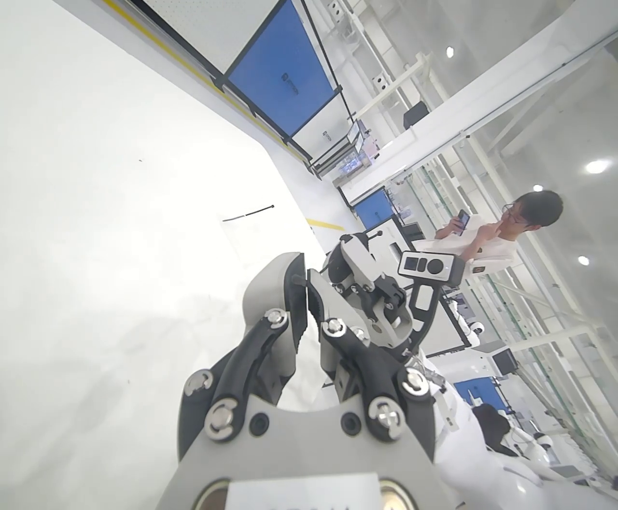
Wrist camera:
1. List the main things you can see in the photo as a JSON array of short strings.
["grey and black gripper", "another robot arm", "white surface", "thin dark strip", "person holding a phone", "blue panels", "ceiling lights"]
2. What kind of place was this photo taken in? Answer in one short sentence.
It is a large, brightly lit indoor space with white surfaces, blue panels and ceiling lights.
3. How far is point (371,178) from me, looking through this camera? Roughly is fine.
Estimated at 11 ft.
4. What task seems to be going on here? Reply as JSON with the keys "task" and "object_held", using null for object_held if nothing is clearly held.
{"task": "unclear; the gripper is over a mostly bare white surface", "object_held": null}
